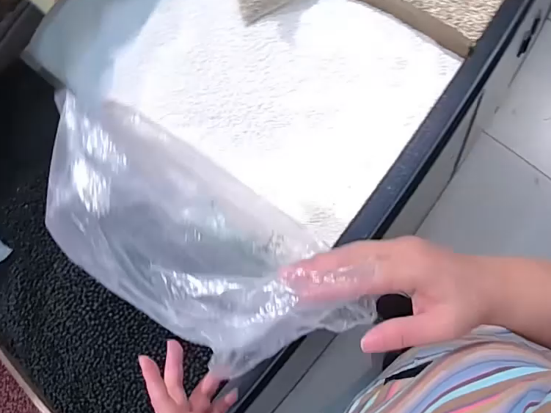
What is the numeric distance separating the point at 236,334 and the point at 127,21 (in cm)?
59.1

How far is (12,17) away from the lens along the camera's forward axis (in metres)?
0.771

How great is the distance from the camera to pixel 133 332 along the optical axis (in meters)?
0.572

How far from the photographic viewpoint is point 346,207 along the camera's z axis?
0.584 metres

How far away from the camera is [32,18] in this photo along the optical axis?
77.3 centimetres

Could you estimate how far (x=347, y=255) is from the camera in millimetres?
295

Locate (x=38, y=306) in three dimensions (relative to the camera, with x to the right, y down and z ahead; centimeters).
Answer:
(-36.6, 15.3, 61.7)

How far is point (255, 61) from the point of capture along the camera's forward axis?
636 mm

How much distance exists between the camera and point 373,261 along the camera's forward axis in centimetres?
28.3

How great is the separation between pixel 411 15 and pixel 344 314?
48.0 cm

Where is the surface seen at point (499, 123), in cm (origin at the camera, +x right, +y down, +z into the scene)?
(70.9, -26.6, 129.2)

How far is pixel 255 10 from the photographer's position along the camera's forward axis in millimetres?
620

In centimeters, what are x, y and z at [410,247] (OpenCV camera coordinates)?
(9.0, 2.7, 29.2)

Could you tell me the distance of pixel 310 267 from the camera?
29.0cm
